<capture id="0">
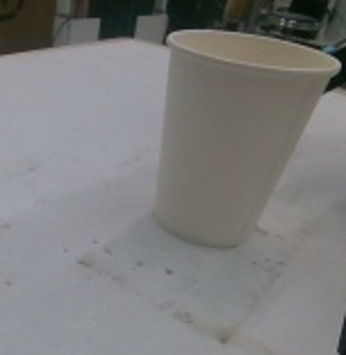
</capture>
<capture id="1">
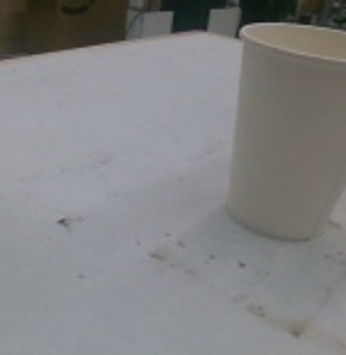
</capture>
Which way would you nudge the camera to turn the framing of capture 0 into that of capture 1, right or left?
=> left
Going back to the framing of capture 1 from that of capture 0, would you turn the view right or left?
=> left
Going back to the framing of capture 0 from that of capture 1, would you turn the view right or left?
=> right
